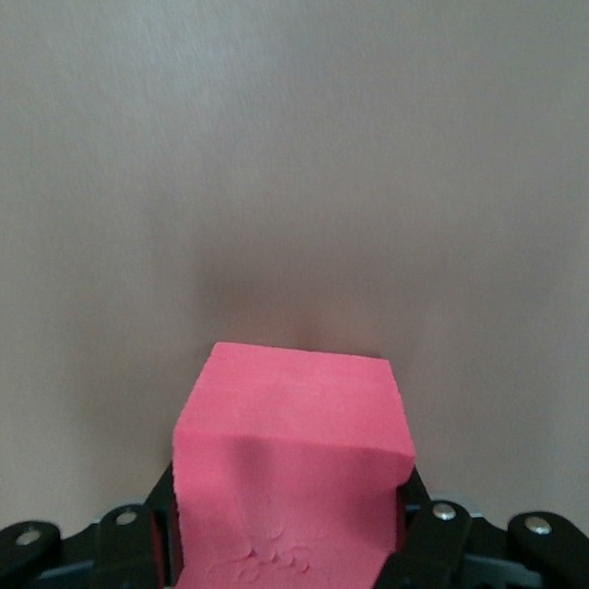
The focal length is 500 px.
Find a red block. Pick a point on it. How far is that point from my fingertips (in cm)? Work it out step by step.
Where the fingertips would meet: at (293, 463), depth ≈ 16.4 cm
Red block: at (293, 457), depth ≈ 11.7 cm
Ahead = object depth − fingertip depth = 11.7 − 16.4 = -4.7 cm
Right of the fingertips ≈ 0.3 cm
Down from the fingertips ≈ -1.9 cm
Total distance = √(ahead² + right² + down²) = √((-4.7)² + 0.3² + (-1.9)²) = 5.1 cm
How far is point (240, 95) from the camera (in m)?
0.15
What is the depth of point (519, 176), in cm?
16.6
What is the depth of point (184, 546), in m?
0.12
